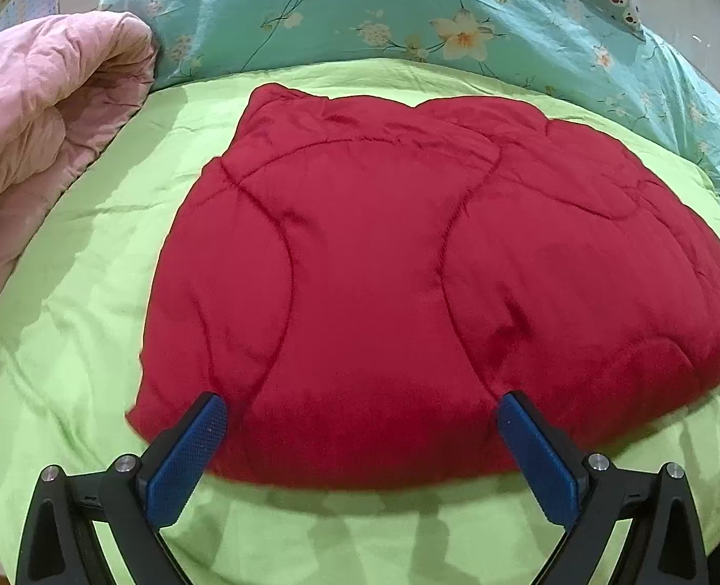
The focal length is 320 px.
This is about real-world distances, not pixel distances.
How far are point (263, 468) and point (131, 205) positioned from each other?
32.0 centimetres

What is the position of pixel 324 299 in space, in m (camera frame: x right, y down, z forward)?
(-0.013, 0.003, 0.117)

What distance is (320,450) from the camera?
105 mm

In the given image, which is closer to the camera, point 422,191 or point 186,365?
point 186,365

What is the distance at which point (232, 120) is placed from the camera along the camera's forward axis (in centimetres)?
37.9

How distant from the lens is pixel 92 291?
0.210 metres

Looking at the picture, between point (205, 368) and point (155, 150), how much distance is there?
39.9cm

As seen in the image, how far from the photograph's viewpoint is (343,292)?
11.7 centimetres

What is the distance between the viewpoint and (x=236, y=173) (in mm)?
163

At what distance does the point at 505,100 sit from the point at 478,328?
0.262 meters

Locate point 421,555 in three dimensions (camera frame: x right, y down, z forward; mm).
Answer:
(31, 131, 119)

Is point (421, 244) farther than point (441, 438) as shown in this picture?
Yes

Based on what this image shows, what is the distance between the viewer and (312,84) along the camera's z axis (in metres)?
0.438

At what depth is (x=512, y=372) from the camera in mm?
108

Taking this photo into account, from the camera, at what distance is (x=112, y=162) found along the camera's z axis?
0.343m

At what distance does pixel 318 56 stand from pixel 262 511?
0.599 meters

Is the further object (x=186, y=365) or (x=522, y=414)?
(x=186, y=365)

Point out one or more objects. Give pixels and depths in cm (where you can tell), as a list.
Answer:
- red quilted garment [420, 283]: 11.8 cm
- pink quilt [34, 132]
- green sheet [91, 283]: 21.6 cm
- teal floral duvet [378, 16]
